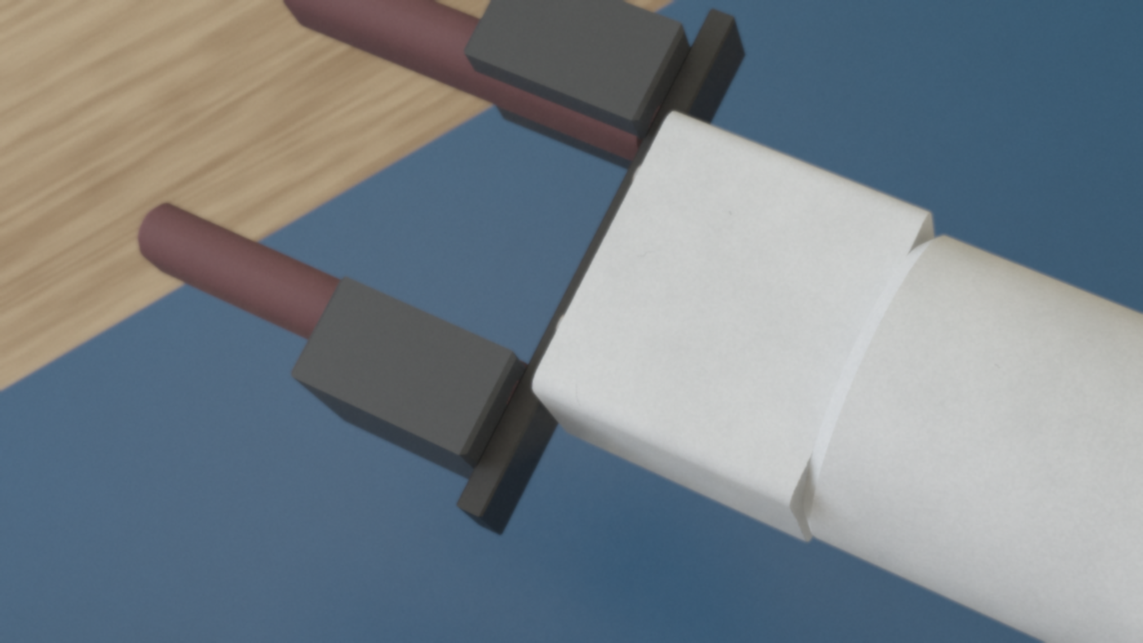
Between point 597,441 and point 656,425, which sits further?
point 597,441

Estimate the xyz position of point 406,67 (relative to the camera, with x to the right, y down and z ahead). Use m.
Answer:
(-0.036, -0.055, 0.465)

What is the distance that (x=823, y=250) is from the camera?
16.04 inches

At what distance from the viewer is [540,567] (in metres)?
0.571

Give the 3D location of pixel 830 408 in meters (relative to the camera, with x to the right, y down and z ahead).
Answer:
(0.048, 0.016, 0.391)

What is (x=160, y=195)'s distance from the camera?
63.71 inches

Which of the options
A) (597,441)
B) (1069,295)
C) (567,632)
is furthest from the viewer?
(567,632)

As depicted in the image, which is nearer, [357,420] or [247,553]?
[357,420]

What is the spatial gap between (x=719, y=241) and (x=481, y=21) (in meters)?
0.072

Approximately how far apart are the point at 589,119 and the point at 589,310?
0.047 metres

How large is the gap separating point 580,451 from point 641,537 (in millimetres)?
30

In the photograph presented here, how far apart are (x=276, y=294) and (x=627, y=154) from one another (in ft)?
0.257

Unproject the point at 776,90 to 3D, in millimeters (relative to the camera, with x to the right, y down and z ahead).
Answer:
(61, -68, 629)

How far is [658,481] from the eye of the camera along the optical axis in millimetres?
580

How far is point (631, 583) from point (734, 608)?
28 mm

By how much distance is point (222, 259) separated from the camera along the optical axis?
0.442 meters

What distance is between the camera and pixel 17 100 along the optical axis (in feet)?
5.442

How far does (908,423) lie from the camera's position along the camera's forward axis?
0.384 m

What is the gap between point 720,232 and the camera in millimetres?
413

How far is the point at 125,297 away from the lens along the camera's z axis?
1.583 m

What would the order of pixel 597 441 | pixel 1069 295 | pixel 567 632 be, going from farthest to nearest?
pixel 567 632 → pixel 597 441 → pixel 1069 295

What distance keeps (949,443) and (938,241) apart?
0.146 ft

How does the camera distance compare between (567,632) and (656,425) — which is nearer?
(656,425)
